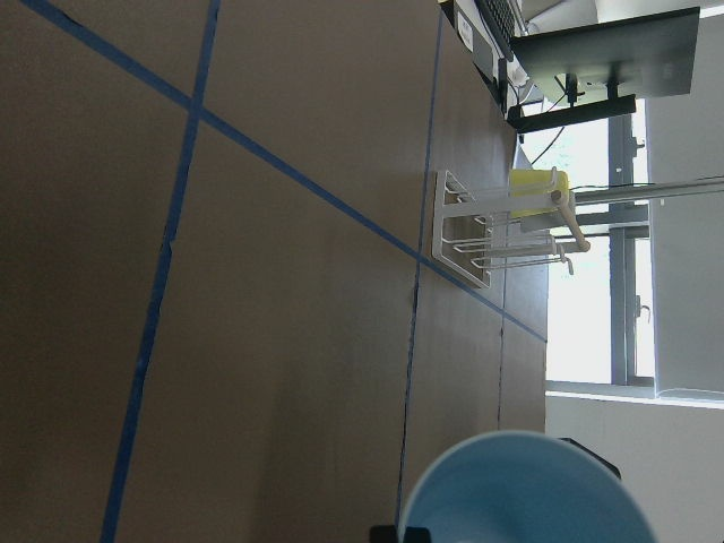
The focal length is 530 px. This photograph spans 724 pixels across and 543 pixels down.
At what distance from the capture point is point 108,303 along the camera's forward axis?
320 millimetres

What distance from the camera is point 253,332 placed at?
0.430 meters

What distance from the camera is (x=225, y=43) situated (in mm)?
412

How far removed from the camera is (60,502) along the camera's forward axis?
0.959ft

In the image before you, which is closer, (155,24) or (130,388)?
(130,388)

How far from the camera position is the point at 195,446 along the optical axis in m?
0.374

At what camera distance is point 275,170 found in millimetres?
459

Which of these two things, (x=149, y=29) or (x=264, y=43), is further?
(x=264, y=43)

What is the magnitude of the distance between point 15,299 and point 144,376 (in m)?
0.093

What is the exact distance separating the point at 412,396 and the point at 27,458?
473mm

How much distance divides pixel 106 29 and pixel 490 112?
0.808 meters

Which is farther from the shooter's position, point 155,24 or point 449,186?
point 449,186

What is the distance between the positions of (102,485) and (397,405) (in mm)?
388

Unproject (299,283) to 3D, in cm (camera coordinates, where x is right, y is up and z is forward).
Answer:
(-5.8, -0.8, 48.4)

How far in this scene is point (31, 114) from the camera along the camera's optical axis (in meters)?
0.285

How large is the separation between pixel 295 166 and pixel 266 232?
0.252ft

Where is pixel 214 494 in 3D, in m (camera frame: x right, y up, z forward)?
(-0.109, -0.163, 0.388)

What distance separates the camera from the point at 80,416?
30.4 centimetres

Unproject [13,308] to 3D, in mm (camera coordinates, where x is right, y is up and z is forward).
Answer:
(-183, -18, 274)

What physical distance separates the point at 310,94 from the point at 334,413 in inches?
12.36

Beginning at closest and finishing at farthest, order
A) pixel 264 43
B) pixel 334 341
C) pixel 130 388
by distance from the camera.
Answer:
1. pixel 130 388
2. pixel 264 43
3. pixel 334 341

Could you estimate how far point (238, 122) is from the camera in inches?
16.61

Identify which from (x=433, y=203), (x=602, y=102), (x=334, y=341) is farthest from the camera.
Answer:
(x=602, y=102)
